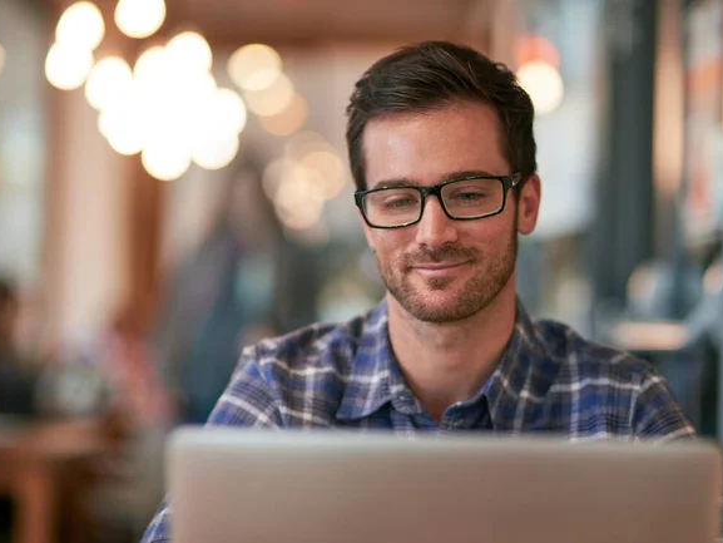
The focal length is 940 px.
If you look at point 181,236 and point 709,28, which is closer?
point 709,28

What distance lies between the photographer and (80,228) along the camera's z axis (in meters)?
7.30

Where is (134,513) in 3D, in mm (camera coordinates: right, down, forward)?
(-1016, 1083, 4204)

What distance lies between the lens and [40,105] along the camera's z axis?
6974mm

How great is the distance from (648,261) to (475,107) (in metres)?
2.93

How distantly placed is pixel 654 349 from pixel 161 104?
7.42 feet

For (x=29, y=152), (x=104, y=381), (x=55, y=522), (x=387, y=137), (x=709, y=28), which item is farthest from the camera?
(x=29, y=152)

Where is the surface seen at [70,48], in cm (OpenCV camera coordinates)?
(-108, -82, 347)

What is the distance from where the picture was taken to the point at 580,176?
4.93 m

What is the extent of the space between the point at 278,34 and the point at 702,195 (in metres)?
5.40

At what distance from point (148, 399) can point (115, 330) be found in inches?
35.4

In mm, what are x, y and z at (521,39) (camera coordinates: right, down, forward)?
(989, -1429, 5784)

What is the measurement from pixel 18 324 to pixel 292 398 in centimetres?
552

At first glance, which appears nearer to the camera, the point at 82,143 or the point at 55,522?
the point at 55,522

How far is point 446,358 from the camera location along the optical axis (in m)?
1.40

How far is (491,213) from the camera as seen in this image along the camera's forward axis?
4.44ft

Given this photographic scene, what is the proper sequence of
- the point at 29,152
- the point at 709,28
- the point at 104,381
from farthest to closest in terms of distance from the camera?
the point at 29,152 > the point at 104,381 > the point at 709,28

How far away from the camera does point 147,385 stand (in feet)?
15.6

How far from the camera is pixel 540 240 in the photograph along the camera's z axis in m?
5.60

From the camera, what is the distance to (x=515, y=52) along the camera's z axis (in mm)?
5898

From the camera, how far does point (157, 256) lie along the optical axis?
754 centimetres

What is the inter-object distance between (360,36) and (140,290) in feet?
9.30

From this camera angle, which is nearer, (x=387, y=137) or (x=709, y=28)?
(x=387, y=137)
